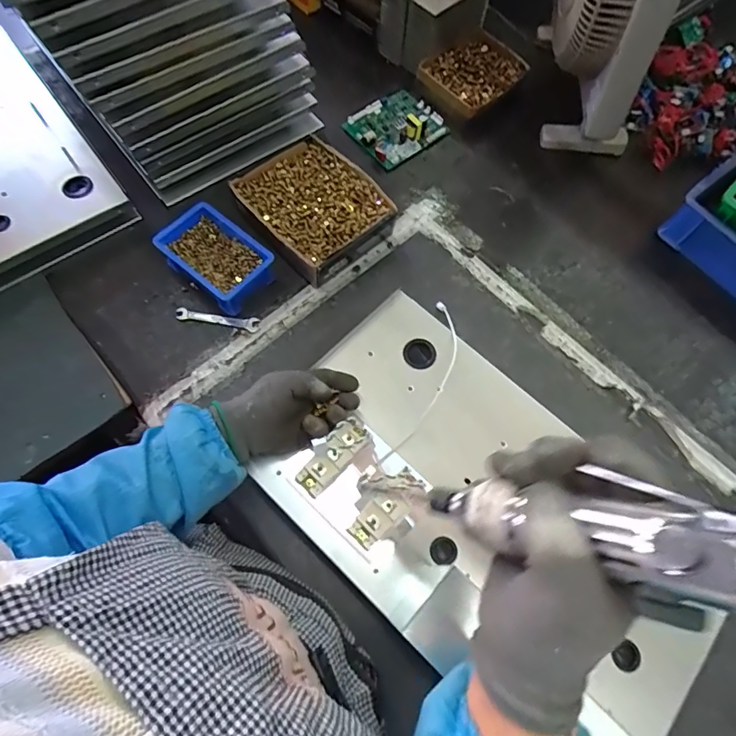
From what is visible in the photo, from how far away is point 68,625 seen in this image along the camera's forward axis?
8.51 inches

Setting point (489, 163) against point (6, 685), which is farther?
point (489, 163)

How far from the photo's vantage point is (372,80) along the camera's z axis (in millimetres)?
885

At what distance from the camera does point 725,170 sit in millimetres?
736

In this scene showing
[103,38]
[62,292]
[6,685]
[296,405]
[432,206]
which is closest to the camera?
[6,685]

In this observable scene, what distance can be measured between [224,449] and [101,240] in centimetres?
45.4

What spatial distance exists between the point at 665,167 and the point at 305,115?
0.638 metres

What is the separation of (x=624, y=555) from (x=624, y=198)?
803mm

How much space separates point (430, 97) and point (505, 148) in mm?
165

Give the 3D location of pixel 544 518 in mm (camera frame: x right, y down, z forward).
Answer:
(84, 72, 223)

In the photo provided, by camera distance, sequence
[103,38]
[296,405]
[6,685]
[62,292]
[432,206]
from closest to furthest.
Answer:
1. [6,685]
2. [296,405]
3. [103,38]
4. [62,292]
5. [432,206]

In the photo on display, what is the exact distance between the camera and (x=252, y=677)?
250mm

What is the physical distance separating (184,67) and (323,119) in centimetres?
25.0

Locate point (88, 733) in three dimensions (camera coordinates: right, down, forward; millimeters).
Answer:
(-112, 146, 186)

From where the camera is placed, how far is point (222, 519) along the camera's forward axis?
0.575m

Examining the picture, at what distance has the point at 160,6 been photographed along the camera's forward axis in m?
0.572

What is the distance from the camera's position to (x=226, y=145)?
732 mm

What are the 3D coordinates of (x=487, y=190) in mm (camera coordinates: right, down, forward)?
(204, -302, 790)

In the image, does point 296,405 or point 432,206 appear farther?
point 432,206

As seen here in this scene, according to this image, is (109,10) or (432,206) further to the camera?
(432,206)

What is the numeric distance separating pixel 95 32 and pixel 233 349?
41.9 centimetres

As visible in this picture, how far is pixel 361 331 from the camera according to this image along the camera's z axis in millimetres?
606

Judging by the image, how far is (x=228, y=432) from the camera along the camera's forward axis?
0.481 m
